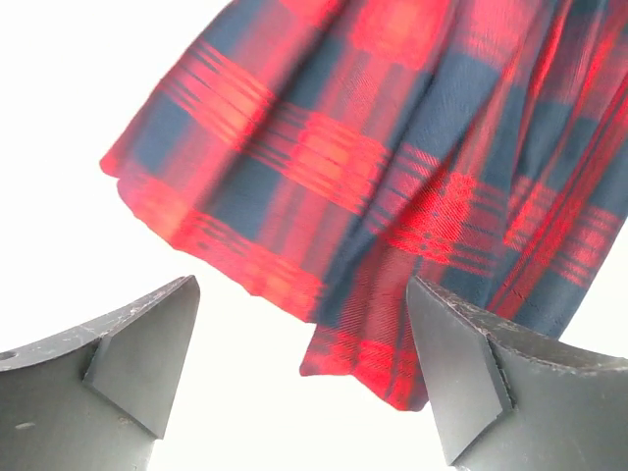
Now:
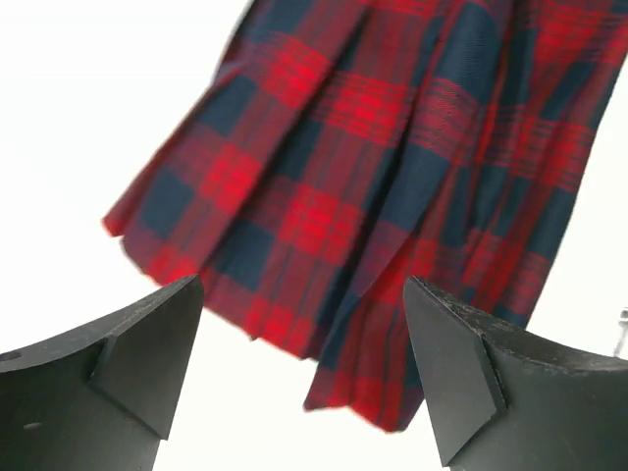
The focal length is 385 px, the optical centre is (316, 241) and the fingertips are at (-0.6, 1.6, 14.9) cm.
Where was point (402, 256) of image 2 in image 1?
[430, 192]
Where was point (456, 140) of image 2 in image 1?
[504, 64]
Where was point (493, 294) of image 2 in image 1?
[542, 258]
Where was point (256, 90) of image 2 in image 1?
[273, 4]
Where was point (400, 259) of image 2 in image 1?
[428, 196]
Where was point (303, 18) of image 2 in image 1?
out of view
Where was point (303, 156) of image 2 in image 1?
[320, 81]
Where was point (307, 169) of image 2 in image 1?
[323, 96]
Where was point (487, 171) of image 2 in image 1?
[544, 103]
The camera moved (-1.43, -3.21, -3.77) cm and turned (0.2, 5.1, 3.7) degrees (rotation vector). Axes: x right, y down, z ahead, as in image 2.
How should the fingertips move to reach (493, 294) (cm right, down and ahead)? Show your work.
In image 1: (542, 258)
Lens distortion: small
Corrected for the turn = (542, 258) rotated by (-0.2, -5.1, -3.7) degrees = (499, 246)
Parallax in y = 246 - 294 = -48 px
Pixels from centre = 246 - 241 = 5 px
Depth = (focal length * move down - pixels from centre * move ahead) / parallax = (385 * (-3.21) - 5 * (-3.77)) / (-48) = (-1235.85 - (-18.85)) / (-48) = -1217 / (-48) = 25.4 cm
Right of the camera = (x - centre x) * depth / focal length = (493 - 316) * 25.4 / 385 = 11.7 cm
Down from the camera = (y - centre y) * depth / focal length = (294 - 241) * 25.4 / 385 = 3.5 cm
Offset = (right, down, depth) - fingertips = (11.7, 3.5, 25.4) - (-0.6, 1.6, 14.9) = (12.3, 1.9, 10.5) cm
Between the fingers? no
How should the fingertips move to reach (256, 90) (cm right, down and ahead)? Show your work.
In image 1: (273, 4)
Lens distortion: small
Corrected for the turn = (273, 4) rotated by (-0.2, -5.1, -3.7) degrees = (223, 7)
Parallax in y = 7 - 90 = -83 px
Pixels from centre = 7 - 241 = -234 px
Depth = (focal length * move down - pixels from centre * move ahead) / parallax = (385 * (-3.21) - (-234) * (-3.77)) / (-83) = (-1235.85 - 882.18) / (-83) = -2118.03 / (-83) = 25.5 cm
Right of the camera = (x - centre x) * depth / focal length = (256 - 316) * 25.5 / 385 = -4.0 cm
Down from the camera = (y - centre y) * depth / focal length = (90 - 241) * 25.5 / 385 = -10.0 cm
Offset = (right, down, depth) - fingertips = (-4.0, -10.0, 25.5) - (-0.6, 1.6, 14.9) = (-3.4, -11.6, 10.6) cm
Between the fingers? no
